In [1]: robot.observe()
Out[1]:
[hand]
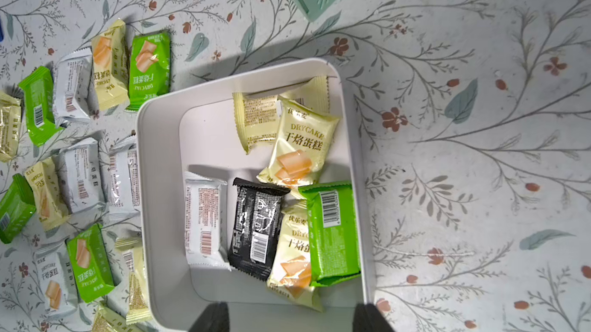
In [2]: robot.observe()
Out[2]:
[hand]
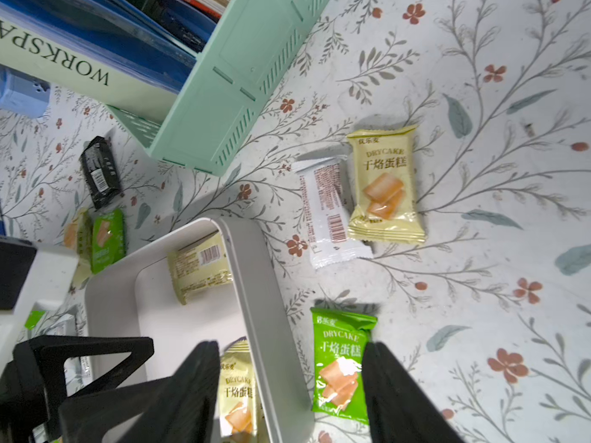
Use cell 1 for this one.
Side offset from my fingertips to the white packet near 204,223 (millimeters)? Left: 88mm.
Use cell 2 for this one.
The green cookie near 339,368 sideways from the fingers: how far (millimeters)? Right: 34mm.
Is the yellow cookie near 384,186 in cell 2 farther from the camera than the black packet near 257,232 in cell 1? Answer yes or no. No.
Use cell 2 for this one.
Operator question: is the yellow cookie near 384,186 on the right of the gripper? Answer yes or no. Yes.
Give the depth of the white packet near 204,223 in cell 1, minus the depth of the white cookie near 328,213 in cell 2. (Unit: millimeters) 40mm.
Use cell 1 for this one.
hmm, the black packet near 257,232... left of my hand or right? Left.
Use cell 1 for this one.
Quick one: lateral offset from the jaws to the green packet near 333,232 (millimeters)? Right: 29mm.
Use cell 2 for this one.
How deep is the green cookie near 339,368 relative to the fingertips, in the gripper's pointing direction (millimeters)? About 78mm.
